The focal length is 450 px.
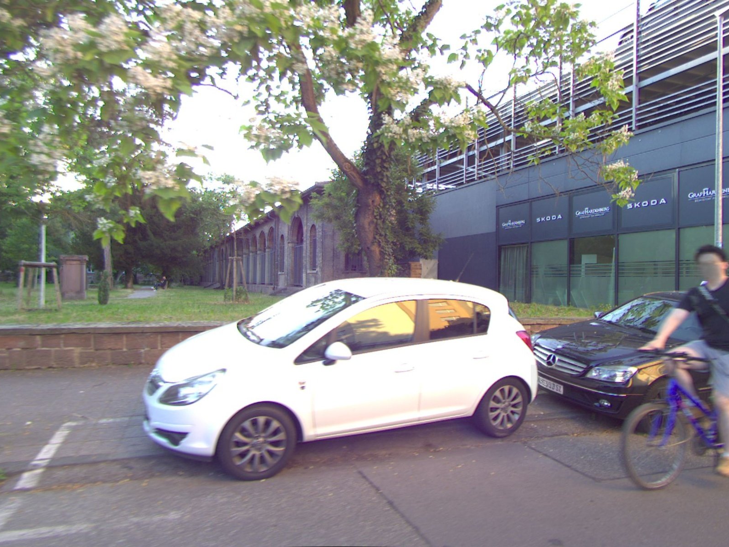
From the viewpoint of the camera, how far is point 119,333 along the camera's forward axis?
659cm

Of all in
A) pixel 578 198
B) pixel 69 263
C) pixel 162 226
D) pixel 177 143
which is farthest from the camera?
pixel 162 226

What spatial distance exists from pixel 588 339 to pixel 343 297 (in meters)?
3.14

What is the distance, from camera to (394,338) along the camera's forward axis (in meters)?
4.46

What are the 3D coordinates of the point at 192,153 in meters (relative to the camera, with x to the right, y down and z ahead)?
(-1.43, -0.95, 3.66)

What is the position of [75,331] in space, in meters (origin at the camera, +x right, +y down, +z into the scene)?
(-4.23, 0.82, 6.34)

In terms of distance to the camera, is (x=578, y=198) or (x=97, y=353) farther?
(x=578, y=198)

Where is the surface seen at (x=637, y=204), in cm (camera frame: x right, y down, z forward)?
(805, -195, 1369)

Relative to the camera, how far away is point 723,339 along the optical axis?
158 inches

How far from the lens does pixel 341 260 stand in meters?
23.4

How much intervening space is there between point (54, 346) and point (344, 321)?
495 cm

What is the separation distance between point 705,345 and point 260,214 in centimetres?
413

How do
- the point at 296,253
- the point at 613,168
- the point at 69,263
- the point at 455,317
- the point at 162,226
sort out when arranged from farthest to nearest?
1. the point at 162,226
2. the point at 296,253
3. the point at 69,263
4. the point at 613,168
5. the point at 455,317

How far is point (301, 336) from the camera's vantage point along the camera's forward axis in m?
3.70

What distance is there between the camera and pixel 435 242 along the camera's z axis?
1942cm

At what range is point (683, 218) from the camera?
41.4ft

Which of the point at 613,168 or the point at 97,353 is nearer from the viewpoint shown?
the point at 97,353

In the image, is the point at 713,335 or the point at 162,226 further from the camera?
the point at 162,226

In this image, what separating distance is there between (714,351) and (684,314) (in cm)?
36

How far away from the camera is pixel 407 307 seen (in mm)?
4341

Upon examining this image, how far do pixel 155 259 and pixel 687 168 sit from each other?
4121cm

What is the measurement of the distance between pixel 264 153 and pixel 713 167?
12.6 m

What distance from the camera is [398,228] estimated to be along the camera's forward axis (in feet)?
62.5
